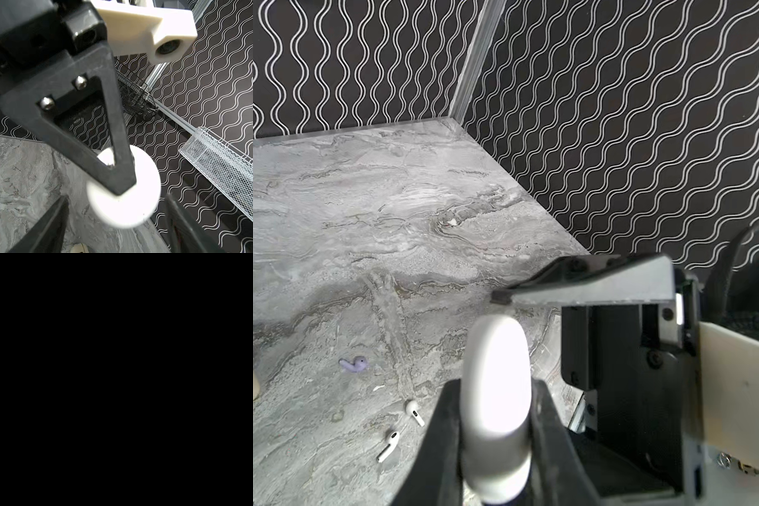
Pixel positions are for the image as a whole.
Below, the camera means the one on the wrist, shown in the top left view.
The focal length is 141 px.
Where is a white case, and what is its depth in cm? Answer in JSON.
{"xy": [142, 197], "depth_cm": 8.6}
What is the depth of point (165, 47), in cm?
11.2
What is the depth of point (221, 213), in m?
0.499
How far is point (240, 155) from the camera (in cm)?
50.1
